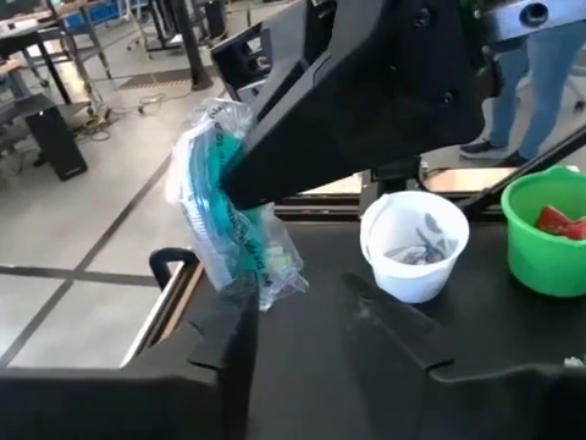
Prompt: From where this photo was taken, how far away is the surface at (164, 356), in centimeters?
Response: 6.0 centimeters

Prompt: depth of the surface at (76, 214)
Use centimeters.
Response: 272.5 centimeters

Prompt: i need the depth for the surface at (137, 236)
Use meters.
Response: 2.389 meters

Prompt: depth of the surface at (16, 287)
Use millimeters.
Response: 2170 millimeters

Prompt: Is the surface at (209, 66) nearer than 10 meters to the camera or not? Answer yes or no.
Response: Yes

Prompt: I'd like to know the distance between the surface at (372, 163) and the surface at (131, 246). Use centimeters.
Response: 242.1 centimeters

